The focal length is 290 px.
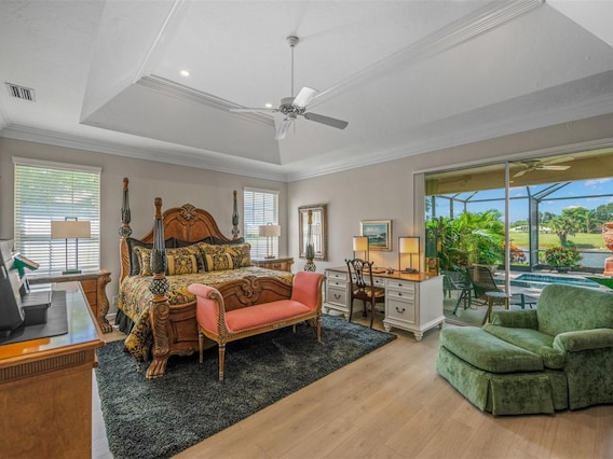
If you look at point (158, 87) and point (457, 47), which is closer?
point (457, 47)

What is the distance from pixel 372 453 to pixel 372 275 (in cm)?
260

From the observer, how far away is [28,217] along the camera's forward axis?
390 centimetres

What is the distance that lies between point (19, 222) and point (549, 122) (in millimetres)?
6771

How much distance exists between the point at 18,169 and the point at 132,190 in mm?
1312

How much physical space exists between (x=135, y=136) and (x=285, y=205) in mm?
3527

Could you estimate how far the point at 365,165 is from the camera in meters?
5.39

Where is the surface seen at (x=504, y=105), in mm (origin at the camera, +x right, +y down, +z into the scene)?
(2224, -1401, 3290)

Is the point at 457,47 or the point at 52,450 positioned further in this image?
the point at 457,47

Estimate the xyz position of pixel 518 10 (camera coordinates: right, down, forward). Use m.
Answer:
(1.68, -1.74, 2.32)

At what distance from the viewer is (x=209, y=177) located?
5.62 metres

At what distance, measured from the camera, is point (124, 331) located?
4.06m

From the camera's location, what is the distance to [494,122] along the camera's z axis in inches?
149

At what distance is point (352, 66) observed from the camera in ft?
10.2

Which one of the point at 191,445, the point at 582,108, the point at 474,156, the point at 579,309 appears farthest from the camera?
the point at 474,156

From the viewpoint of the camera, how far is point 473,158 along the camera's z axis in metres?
4.13

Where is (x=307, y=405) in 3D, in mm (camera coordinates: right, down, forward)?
(3, 1488, 2469)

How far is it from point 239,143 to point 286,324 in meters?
3.07

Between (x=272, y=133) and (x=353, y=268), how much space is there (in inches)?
105

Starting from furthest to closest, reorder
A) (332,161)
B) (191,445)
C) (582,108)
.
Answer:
1. (332,161)
2. (582,108)
3. (191,445)

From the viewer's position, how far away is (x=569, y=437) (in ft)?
6.80

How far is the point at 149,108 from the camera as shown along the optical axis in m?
3.78

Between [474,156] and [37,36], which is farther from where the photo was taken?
[474,156]
